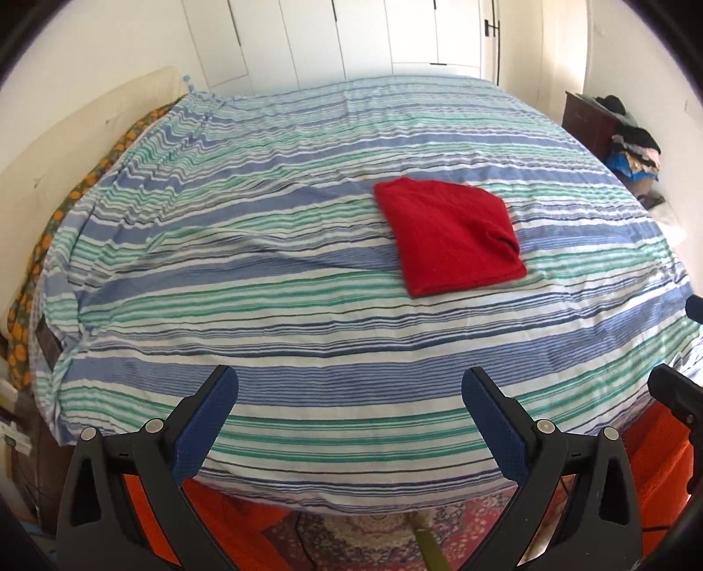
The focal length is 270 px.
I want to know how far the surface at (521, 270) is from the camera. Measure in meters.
Approximately 0.334m.
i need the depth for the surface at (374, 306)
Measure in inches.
Approximately 13.6in.
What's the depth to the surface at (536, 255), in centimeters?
Approximately 35.3cm.
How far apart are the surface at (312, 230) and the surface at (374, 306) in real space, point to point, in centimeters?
Approximately 19.4cm.
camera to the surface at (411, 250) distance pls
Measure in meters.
Approximately 0.361m.
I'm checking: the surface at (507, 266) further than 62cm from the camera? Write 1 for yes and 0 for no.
0
